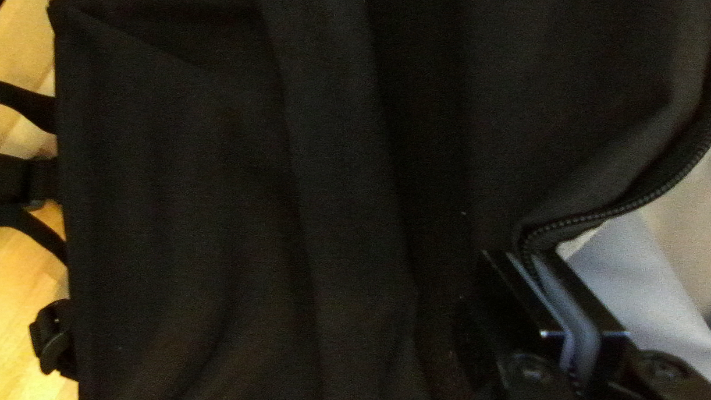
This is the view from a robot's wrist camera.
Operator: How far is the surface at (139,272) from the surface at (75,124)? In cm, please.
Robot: approximately 9 cm
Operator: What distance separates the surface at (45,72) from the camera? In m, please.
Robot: approximately 0.41 m
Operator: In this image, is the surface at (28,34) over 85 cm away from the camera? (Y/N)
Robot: N
